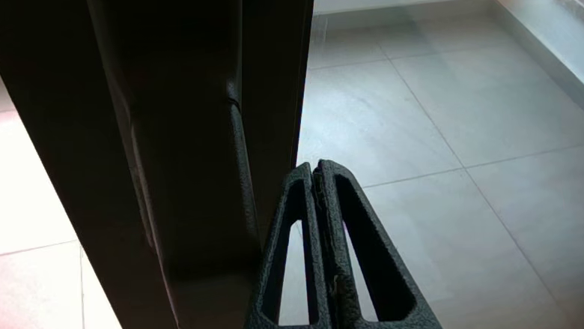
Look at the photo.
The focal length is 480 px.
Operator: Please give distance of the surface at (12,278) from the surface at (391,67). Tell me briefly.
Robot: About 1.46 m.
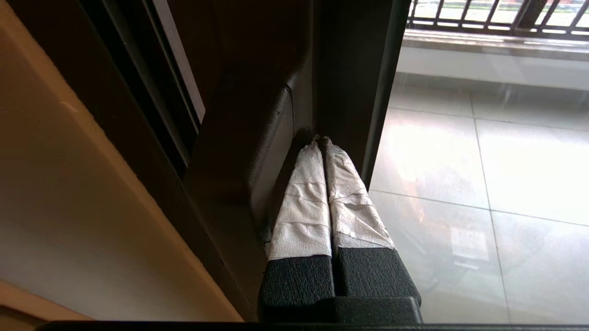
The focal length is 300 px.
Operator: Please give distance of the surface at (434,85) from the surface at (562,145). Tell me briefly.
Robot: About 0.69 m.
